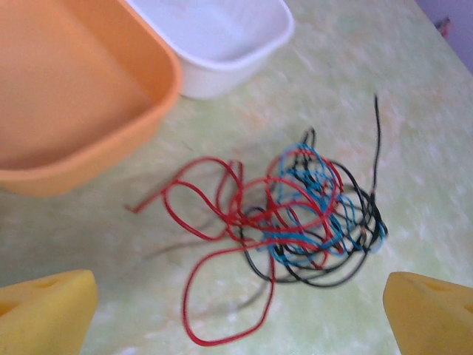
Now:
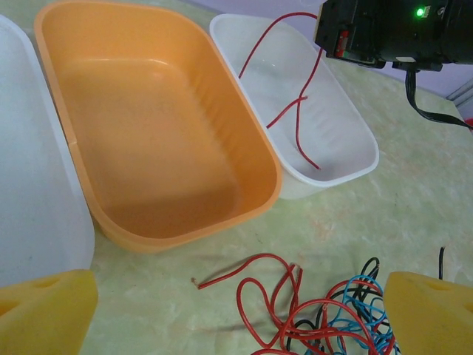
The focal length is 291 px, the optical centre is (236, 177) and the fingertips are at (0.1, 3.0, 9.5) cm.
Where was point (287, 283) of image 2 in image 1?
[229, 180]
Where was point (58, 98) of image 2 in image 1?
out of view
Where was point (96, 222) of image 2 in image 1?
out of view
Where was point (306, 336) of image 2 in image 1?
[255, 220]
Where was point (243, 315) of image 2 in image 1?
[180, 221]
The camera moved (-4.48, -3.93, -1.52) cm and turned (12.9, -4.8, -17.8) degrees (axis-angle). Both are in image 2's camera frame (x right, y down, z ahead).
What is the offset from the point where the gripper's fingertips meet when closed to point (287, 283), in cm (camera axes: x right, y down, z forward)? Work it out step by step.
In image 1: (229, 180)
Lens distortion: small
With the camera's turn undone = (229, 180) rotated by (-12.9, 4.8, 17.8) degrees = (242, 247)
Shift in x = 242 - 287 = -45 px
Pixels from centre = 242 - 236 = 6 px
Depth = (focal length * move right - pixels from centre * move ahead) / shift = (291 * (-4.48) - 6 * (-1.52)) / (-45) = (-1303.68 - (-9.12)) / (-45) = -1294.56 / (-45) = 28.8 cm
Right of the camera = (x - centre x) * depth / focal length = (287 - 236) * 28.8 / 291 = 5.0 cm
Down from the camera = (y - centre y) * depth / focal length = (283 - 177) * 28.8 / 291 = 10.5 cm
From the fingertips = (right, down, depth) - fingertips = (5.0, 10.5, 28.8) - (0.1, 3.0, 9.5) = (4.9, 7.5, 19.3) cm
Between the fingers? no
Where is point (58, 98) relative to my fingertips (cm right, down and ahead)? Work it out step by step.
In image 1: out of view, so can't triangulate
Depth by eye ~ 20.6 cm
Right of the camera = (x - centre x) * depth / focal length = (58 - 236) * 20.6 / 291 = -12.6 cm
Down from the camera = (y - centre y) * depth / focal length = (98 - 177) * 20.6 / 291 = -5.6 cm
From the fingertips = (right, down, depth) - fingertips = (-12.6, -5.6, 20.6) - (0.1, 3.0, 9.5) = (-12.7, -8.6, 11.1) cm
Between the fingers? no
